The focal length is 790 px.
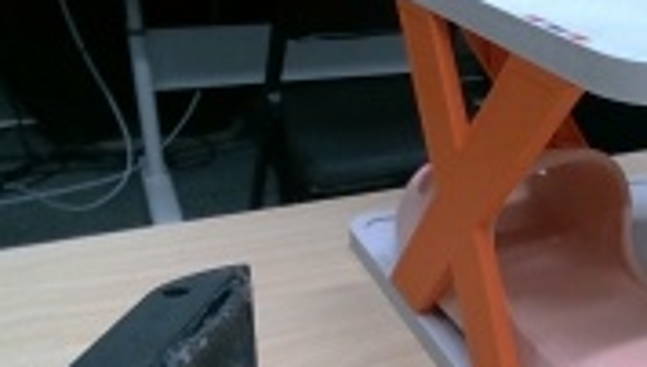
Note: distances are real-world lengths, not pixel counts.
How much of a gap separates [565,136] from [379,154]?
705mm

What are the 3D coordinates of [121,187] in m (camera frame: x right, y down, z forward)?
(-0.517, 0.018, 2.227)

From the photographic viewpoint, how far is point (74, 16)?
2160 mm

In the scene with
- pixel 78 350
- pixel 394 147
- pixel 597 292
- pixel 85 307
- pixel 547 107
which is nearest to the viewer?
pixel 547 107

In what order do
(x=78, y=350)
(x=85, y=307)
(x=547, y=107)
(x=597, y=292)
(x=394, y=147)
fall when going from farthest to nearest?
1. (x=394, y=147)
2. (x=85, y=307)
3. (x=78, y=350)
4. (x=597, y=292)
5. (x=547, y=107)

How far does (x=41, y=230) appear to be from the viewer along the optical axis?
2028 mm

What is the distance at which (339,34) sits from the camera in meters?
1.143

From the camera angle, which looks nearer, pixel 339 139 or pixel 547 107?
pixel 547 107

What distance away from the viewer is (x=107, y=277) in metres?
0.460

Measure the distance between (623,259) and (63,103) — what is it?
209.2cm

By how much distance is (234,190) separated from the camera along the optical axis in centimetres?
219.2

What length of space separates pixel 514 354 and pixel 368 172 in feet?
2.913

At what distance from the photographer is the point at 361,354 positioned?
38.0 cm

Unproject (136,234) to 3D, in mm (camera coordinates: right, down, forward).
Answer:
(-111, 33, 509)

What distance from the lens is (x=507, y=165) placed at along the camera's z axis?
0.285 metres

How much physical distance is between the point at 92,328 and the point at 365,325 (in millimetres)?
135

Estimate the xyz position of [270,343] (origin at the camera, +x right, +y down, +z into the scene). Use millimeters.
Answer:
(-25, 79, 393)

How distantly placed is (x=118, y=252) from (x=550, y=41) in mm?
318

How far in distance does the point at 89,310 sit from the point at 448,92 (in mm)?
225

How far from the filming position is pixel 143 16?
2.045 m

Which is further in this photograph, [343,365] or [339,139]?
[339,139]

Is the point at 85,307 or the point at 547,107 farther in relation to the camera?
the point at 85,307

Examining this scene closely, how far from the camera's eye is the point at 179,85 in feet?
6.761
